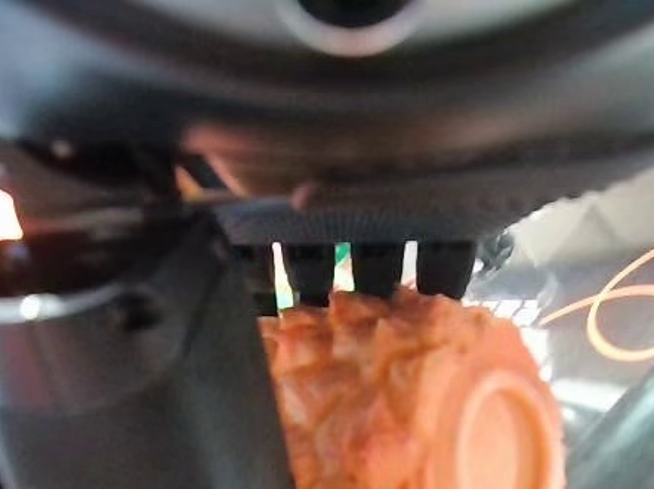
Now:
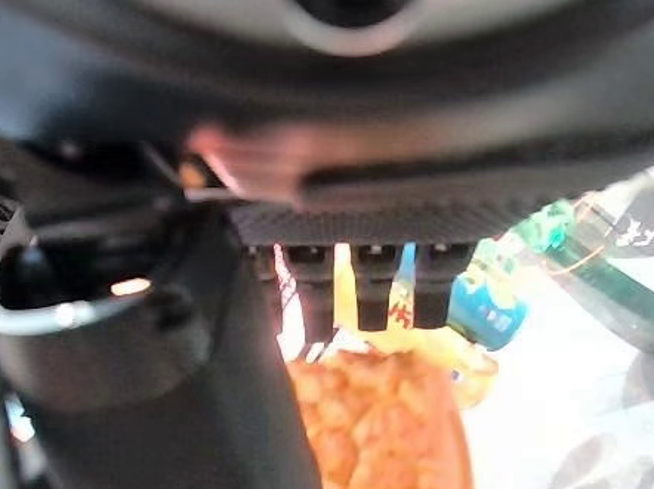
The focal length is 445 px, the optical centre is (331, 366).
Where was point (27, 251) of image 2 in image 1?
on the gripper
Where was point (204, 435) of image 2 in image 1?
on the gripper
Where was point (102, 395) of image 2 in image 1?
on the gripper
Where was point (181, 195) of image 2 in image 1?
on the gripper
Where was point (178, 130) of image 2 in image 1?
on the gripper
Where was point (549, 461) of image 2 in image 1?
out of view
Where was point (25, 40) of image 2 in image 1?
on the gripper
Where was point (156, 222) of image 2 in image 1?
on the gripper
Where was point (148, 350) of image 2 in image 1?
on the gripper
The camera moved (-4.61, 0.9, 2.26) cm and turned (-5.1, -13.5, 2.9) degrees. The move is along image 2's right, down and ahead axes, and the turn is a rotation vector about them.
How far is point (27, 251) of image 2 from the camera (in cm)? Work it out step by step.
Same point in image 1: it moves with the camera, so can't triangulate
Estimated depth ≈ 5.2 cm
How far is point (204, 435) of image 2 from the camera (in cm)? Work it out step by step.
Same point in image 1: it moves with the camera, so can't triangulate
Estimated depth ≈ 5.5 cm
